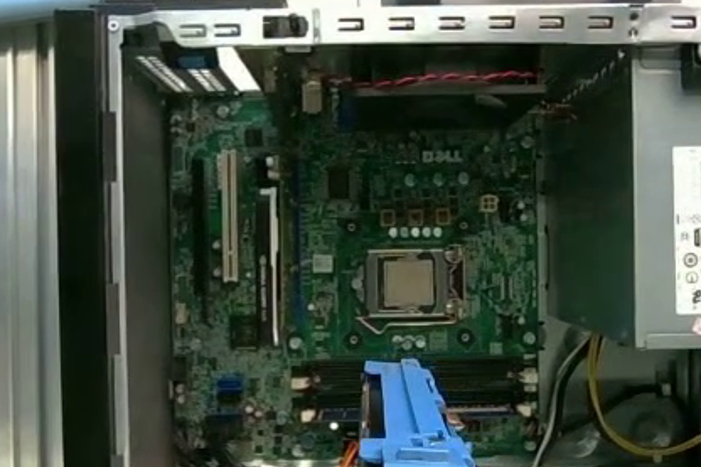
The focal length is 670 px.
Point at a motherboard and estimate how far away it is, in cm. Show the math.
Pixel: (337, 245)
Opposite edges: (172, 276), (536, 272)
Apparent size = √((536 − 172)² + (276 − 272)²) = 364 px
True size ≈ 24.3 cm
Distance from the camera = focal length × true size / apparent size = 670 × 24.3 / 364 = 44.7 cm
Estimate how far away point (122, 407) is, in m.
0.29
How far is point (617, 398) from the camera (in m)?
0.46
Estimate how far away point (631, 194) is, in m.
0.31
